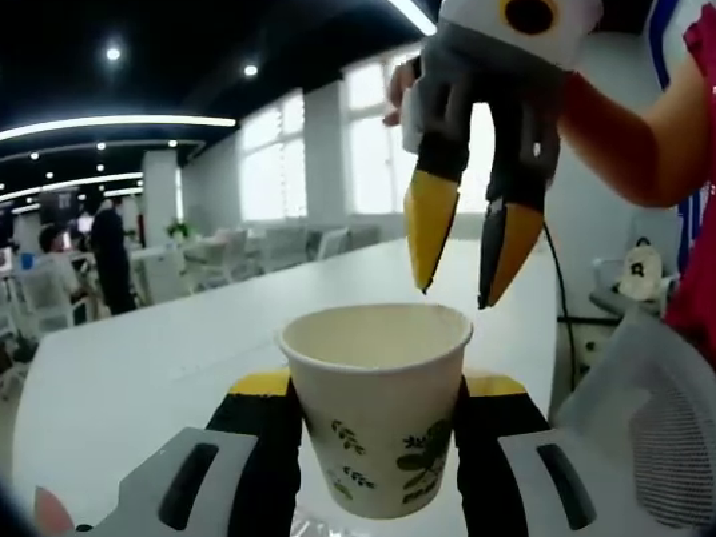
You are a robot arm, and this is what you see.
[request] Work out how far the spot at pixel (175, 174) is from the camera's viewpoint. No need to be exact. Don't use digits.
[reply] four hundred sixty-six centimetres
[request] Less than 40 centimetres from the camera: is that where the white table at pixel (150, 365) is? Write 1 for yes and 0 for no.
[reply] 0
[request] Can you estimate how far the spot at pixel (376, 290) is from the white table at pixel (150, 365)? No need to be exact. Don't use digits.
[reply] seventy-two centimetres
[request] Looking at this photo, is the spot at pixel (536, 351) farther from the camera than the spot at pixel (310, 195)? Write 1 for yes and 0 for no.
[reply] 0
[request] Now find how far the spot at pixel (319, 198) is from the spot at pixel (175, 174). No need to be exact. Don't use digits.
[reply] three hundred sixty-nine centimetres
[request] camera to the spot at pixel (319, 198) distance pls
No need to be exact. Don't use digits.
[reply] three hundred twenty-nine centimetres
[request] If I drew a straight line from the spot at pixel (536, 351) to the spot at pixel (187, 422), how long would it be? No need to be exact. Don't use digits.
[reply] sixty-two centimetres
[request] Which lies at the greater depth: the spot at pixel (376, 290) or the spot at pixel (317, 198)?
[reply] the spot at pixel (317, 198)
